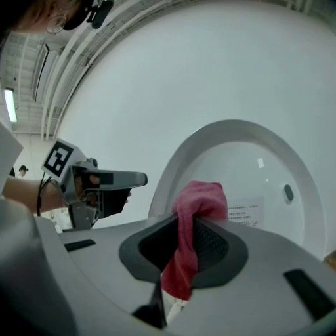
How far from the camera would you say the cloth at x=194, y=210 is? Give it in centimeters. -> 9.6 cm
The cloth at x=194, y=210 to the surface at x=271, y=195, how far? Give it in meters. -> 0.199 m
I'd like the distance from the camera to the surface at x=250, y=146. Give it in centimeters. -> 17.2 cm
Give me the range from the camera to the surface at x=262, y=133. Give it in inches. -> 5.6 in
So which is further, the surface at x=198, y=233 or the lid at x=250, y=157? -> The lid at x=250, y=157
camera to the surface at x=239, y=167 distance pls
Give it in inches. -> 7.2 in
